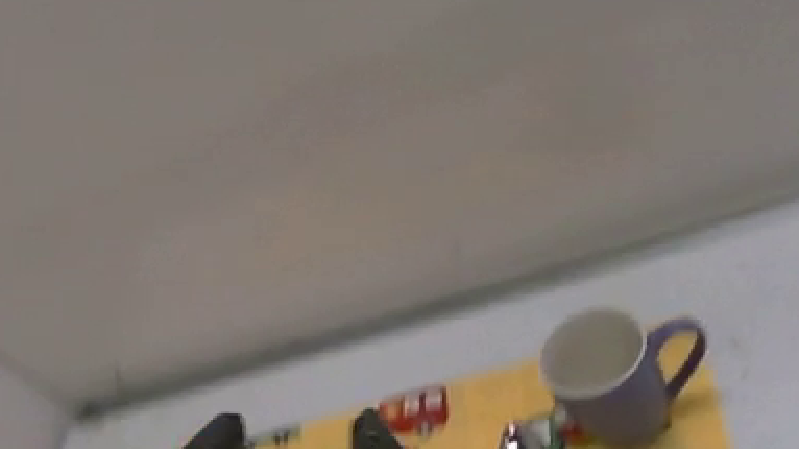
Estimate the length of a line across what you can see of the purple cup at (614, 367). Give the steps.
True size ~ 9.0 cm
Opposite edges: (582, 429), (639, 322)
Size in the image = sqrt((639 - 582)**2 + (429 - 322)**2) = 121 px
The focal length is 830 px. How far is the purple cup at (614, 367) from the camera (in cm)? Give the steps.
Distance from the camera = focal length * true size / size in the image = 830 * 9.0 / 121 = 61.7 cm
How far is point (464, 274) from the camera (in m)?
0.851
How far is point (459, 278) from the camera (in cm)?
85.4
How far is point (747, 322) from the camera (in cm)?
66.3
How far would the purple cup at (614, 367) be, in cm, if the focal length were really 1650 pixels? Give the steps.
Distance from the camera = focal length * true size / size in the image = 1650 * 9.0 / 121 = 122.7 cm
